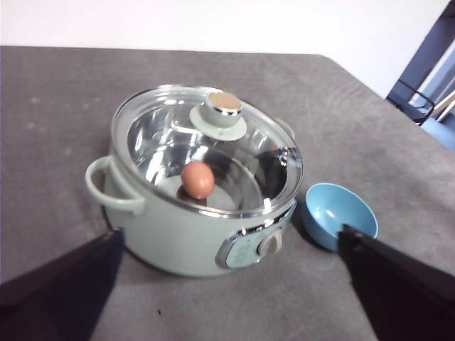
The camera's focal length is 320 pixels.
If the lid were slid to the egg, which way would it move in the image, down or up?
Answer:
down
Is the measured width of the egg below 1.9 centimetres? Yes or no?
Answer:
No
